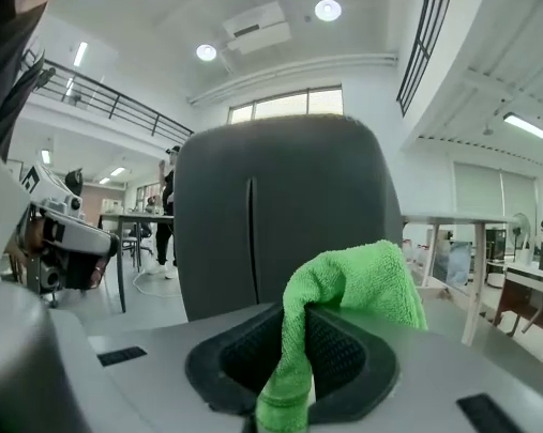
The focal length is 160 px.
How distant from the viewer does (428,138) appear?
2.282 m

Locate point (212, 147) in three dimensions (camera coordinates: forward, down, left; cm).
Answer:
(22.3, -10.0, 8.6)

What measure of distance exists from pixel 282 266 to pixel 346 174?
136mm

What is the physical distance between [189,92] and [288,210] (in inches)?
259.15

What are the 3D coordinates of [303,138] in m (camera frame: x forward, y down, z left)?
(0.177, -0.092, -0.036)

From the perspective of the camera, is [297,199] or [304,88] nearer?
[297,199]

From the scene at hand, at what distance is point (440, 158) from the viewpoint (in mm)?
2206

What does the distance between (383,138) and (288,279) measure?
3.890 metres

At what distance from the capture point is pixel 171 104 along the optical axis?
4155 millimetres

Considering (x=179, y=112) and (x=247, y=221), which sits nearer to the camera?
(x=247, y=221)

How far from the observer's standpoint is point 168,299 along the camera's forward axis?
1.286 m

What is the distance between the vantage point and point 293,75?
3.612 m

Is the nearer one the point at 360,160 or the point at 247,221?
the point at 360,160

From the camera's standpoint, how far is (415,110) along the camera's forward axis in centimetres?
173.5

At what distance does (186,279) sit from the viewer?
0.914ft

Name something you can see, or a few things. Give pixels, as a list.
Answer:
- cloth (342, 304)

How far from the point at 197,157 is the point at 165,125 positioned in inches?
220.29

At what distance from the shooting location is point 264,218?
0.666ft
